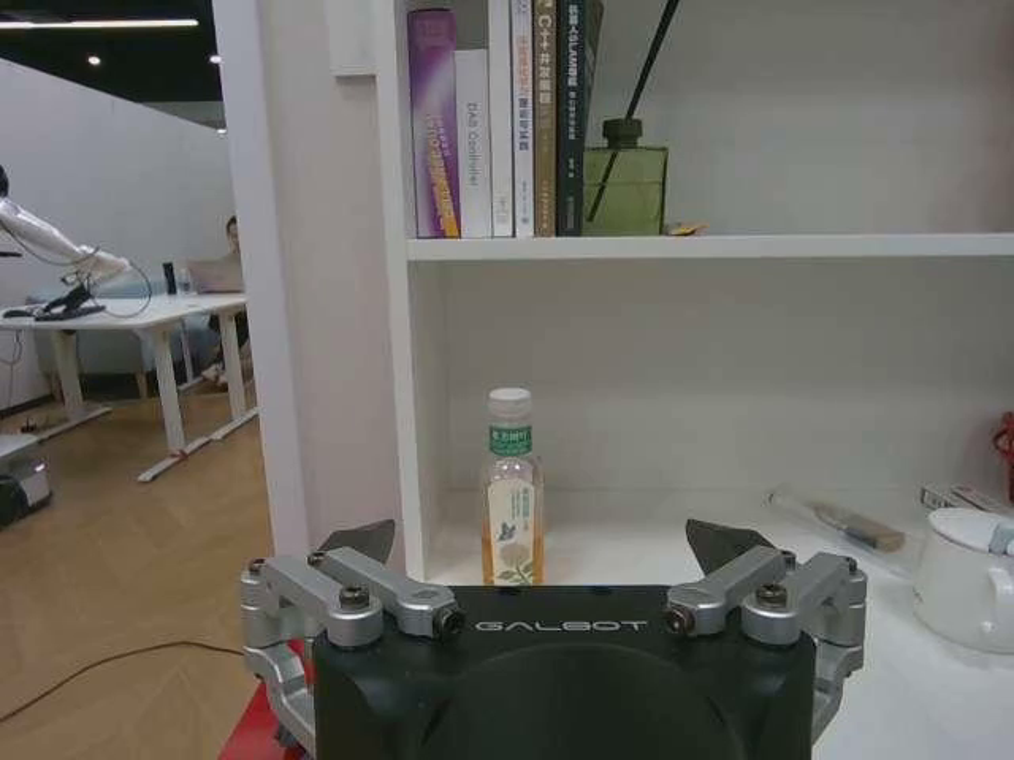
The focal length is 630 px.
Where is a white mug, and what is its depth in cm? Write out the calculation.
Pixel: (967, 566)
Edges: (964, 509), (964, 643)
Size in pixels = 643 - 509 = 134 px
Actual size ≈ 11.6 cm
Distance from the camera = focal length × actual size / size in pixels = 630 × 11.6 / 134 = 54.5 cm
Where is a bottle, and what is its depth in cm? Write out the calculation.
Pixel: (512, 471)
Edges: (482, 486), (542, 486)
Size in pixels = 542 - 482 = 60 px
Actual size ≈ 5.7 cm
Distance from the camera = focal length × actual size / size in pixels = 630 × 5.7 / 60 = 59.9 cm
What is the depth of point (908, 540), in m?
0.713
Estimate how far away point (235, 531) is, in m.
2.343
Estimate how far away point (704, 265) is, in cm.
78.6
